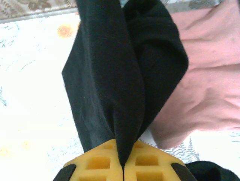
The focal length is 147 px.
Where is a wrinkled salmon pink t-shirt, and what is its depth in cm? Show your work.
Pixel: (210, 75)
Edge pixels: (195, 10), (195, 130)
Apparent size = 130 - 10 = 120 px
Actual size: about 20.5 cm
Depth = focal length * actual size / apparent size = 147 * 20.5 / 120 = 25.1 cm
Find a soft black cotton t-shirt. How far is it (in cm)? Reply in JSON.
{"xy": [109, 75], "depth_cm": 9.4}
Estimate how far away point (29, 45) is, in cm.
30.9
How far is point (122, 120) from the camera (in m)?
0.08
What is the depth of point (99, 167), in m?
0.07
